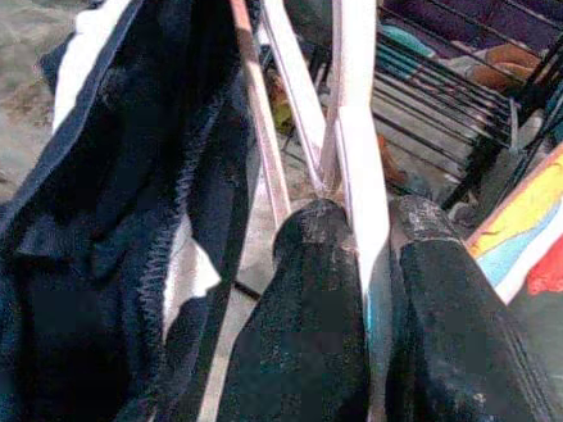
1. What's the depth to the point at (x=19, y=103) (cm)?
Approximately 126.4 centimeters.
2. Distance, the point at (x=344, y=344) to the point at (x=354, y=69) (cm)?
I'd say 4.1 centimeters.
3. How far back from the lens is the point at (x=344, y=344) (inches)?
I'd say 2.4 inches.
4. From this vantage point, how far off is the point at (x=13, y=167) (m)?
Roughly 1.112 meters from the viewpoint.
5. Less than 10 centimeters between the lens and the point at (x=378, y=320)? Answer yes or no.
Yes.
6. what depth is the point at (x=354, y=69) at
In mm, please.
It's 77 millimeters away.
